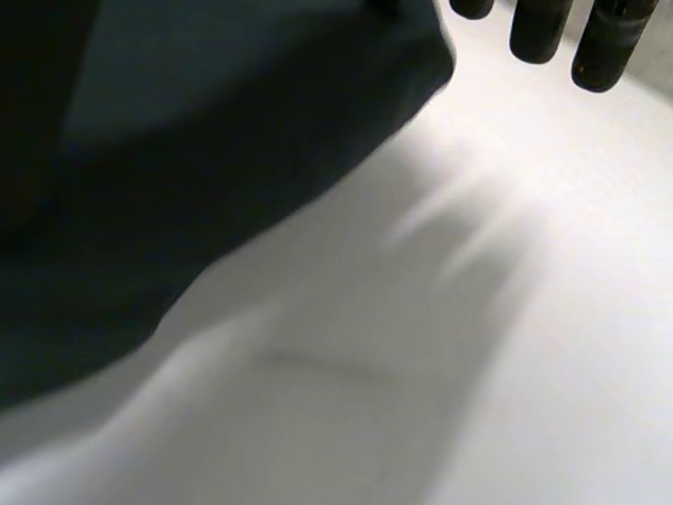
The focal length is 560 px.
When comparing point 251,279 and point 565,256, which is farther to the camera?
point 565,256

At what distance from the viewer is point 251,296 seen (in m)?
0.165

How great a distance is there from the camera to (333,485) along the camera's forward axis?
133mm

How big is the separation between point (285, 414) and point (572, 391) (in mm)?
96

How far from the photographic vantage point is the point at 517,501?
14.5 cm

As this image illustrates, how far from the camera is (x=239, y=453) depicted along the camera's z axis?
132 millimetres

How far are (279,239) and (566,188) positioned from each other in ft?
0.556

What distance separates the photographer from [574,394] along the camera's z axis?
17.8cm

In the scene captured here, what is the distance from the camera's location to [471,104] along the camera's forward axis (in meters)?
0.319

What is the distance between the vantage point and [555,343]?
0.193m

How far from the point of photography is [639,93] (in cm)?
48.1

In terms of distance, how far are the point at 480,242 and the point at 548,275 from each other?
1.20 inches

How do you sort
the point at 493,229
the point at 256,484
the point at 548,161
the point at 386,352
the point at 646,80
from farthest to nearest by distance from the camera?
the point at 646,80, the point at 548,161, the point at 493,229, the point at 386,352, the point at 256,484

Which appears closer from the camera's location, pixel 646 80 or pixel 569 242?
pixel 569 242

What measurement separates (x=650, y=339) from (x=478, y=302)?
76 mm

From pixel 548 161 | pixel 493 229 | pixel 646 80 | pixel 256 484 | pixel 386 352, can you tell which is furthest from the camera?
pixel 646 80

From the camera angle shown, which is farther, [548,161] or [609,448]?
[548,161]

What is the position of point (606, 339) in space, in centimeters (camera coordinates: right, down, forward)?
(10.0, 3.2, 20.4)

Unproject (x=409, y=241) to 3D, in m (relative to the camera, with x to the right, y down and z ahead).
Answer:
(0.027, -0.004, 0.207)

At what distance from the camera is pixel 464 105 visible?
1.027 ft

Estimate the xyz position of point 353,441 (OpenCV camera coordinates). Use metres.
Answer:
(0.004, 0.047, 0.143)

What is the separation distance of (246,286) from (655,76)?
512 millimetres

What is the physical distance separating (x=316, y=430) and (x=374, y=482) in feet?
0.061
